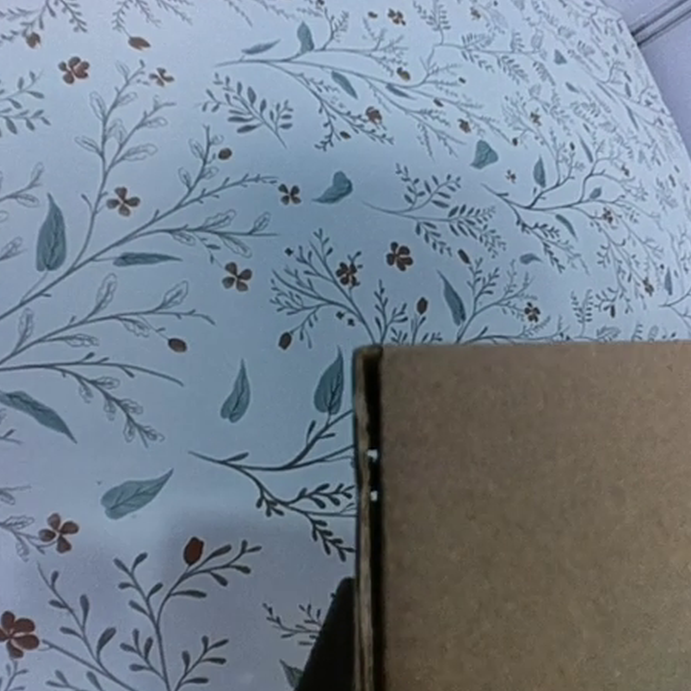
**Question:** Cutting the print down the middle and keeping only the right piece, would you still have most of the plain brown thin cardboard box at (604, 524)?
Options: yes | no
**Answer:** yes

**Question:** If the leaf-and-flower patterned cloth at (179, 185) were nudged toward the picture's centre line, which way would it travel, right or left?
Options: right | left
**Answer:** right

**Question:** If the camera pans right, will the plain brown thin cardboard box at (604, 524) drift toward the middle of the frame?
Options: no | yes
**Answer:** yes

